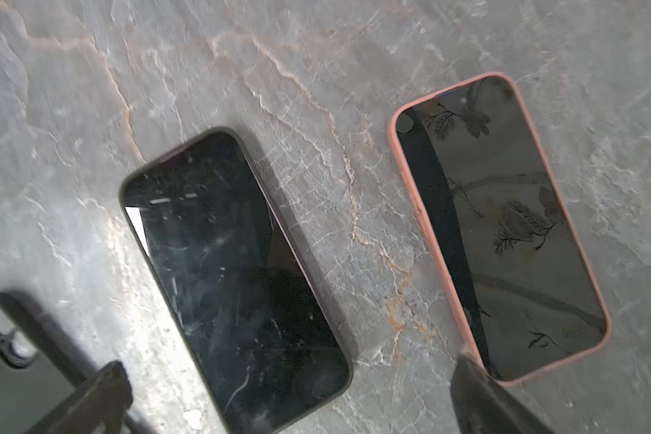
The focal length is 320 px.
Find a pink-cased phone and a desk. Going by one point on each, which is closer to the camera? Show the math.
Pink-cased phone: at (498, 224), depth ≈ 17.5 cm
Desk: at (212, 47), depth ≈ 19.5 cm
Comparison: 17.5 < 19.5
Closer to the camera: pink-cased phone
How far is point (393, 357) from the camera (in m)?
0.18
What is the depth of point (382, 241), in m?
0.18
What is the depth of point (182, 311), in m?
0.17
